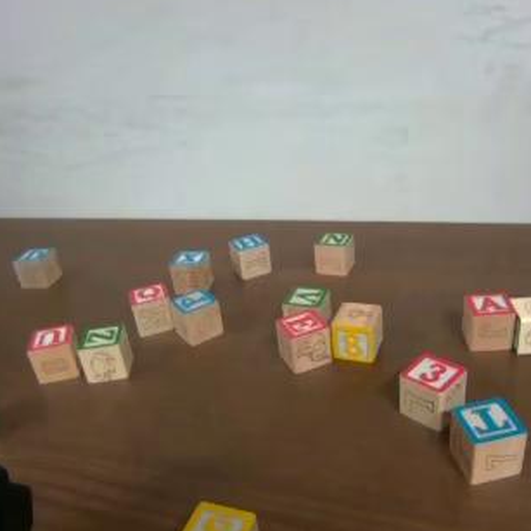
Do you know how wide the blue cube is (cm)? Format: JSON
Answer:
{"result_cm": 4.3}
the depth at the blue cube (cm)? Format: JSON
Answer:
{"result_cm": 28.9}
